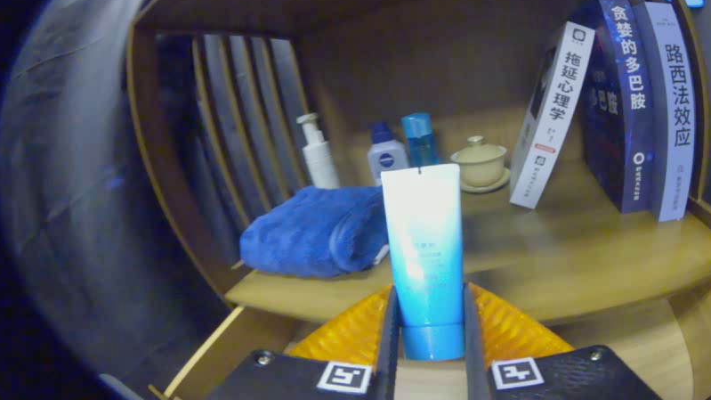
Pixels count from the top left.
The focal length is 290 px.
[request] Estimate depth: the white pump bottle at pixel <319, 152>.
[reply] Roughly 45.4 centimeters.
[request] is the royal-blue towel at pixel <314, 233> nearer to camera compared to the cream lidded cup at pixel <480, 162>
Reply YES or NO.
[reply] YES.
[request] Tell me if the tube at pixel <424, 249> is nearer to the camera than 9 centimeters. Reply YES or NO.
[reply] NO.
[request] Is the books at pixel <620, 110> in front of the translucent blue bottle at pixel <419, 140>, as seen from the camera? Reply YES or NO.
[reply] YES.
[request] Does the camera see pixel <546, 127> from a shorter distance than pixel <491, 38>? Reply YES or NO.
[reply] YES.
